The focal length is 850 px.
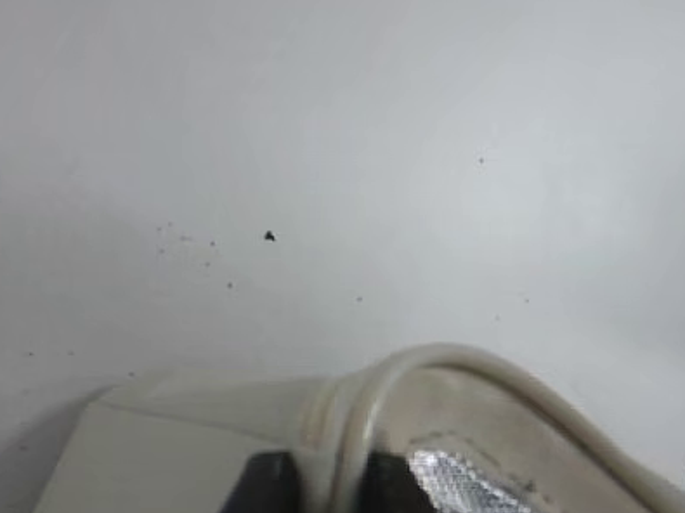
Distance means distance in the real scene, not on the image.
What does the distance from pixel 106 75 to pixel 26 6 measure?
0.097 feet

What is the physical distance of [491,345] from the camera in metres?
0.310

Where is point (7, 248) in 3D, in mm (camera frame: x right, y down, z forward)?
(-95, -2, 239)

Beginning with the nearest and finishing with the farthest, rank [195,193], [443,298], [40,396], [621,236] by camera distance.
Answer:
[40,396]
[195,193]
[443,298]
[621,236]

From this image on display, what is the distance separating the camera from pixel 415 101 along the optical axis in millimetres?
312

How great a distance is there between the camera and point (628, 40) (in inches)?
14.45

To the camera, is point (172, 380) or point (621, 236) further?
point (621, 236)

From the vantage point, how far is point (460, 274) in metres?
0.309

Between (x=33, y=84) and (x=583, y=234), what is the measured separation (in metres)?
0.209

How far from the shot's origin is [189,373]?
0.257m

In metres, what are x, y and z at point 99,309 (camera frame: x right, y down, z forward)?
(-0.071, 0.016, 0.248)

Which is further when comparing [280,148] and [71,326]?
[280,148]

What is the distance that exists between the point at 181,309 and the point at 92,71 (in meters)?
0.077

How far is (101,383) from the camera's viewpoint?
9.64 inches

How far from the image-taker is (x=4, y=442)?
0.755ft

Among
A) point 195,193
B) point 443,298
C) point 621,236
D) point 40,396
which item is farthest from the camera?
point 621,236

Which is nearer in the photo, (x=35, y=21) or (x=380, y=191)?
(x=35, y=21)

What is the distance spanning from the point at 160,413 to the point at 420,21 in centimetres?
17.4

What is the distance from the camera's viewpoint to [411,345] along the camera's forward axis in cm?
29.4

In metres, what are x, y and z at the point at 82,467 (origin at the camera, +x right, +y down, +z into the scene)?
(-0.071, 0.057, 0.228)

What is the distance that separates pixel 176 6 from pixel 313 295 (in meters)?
0.103

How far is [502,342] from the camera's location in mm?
312

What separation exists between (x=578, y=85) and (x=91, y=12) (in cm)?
19.2
